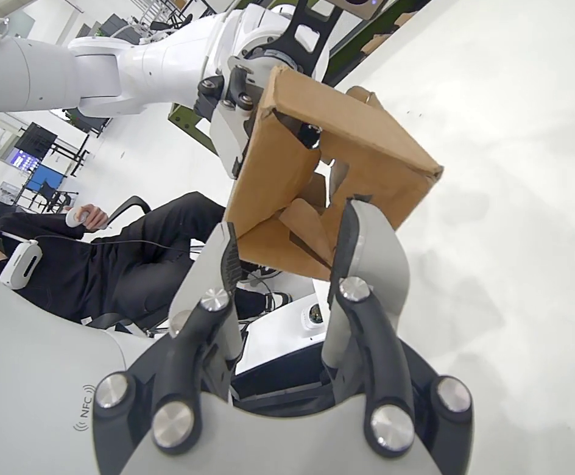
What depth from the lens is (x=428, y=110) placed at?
41.1 centimetres

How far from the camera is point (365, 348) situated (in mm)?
73

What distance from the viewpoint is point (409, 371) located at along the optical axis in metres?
0.075

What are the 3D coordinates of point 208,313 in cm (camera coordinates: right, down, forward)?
(-2.2, 2.0, 8.0)

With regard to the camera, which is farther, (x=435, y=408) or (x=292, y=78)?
(x=292, y=78)

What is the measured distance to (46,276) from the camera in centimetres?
89.1

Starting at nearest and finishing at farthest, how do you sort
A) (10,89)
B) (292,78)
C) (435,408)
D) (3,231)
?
(435,408), (292,78), (10,89), (3,231)

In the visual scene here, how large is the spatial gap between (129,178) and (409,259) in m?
3.393

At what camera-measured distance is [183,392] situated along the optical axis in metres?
0.064

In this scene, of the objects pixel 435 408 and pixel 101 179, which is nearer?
pixel 435 408

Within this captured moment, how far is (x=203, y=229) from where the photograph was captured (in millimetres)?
1028

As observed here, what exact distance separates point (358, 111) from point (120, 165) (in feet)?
13.041

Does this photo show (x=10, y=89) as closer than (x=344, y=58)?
Yes

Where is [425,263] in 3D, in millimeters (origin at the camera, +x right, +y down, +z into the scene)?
(160, 30, 341)

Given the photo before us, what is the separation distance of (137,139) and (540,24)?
4.091 metres

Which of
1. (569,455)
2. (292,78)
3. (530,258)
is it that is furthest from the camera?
(530,258)

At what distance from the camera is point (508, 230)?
0.953ft

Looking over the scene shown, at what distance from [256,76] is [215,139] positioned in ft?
0.225

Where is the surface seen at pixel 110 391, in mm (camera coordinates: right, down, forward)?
(-42, 36, 69)

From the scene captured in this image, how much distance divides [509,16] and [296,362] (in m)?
0.769

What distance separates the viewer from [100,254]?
3.166 ft

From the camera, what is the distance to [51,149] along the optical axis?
366.1 centimetres
